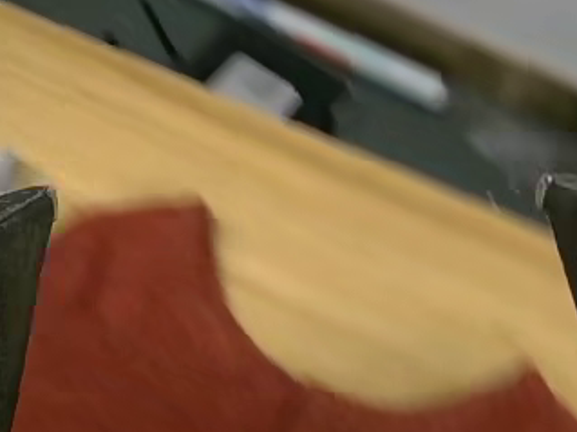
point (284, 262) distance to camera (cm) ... 23.6
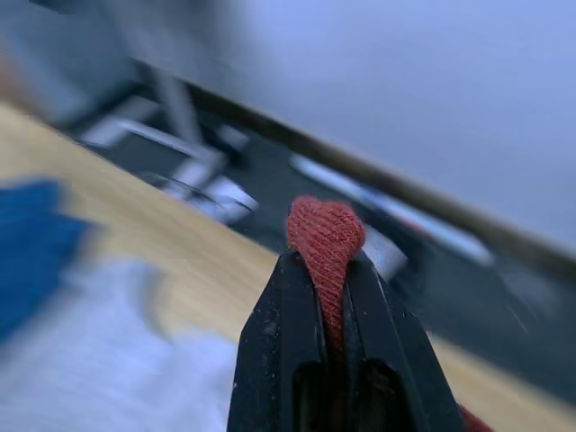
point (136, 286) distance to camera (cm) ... 21.4
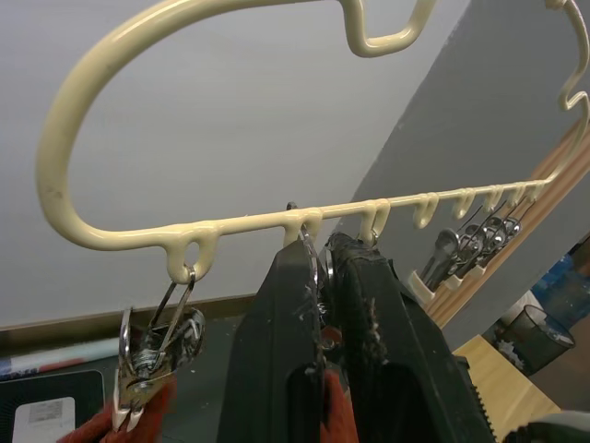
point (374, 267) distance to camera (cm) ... 7.9
